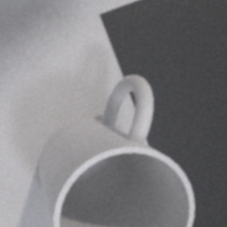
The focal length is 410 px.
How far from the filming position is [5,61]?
29.4 centimetres

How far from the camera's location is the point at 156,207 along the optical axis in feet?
0.847

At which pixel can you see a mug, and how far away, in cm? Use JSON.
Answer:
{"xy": [116, 194], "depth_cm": 32.1}

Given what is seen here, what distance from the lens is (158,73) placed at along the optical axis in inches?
12.68

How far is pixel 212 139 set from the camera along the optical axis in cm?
34.0

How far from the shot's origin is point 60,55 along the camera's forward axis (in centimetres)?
30.3

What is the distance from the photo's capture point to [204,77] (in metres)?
0.332
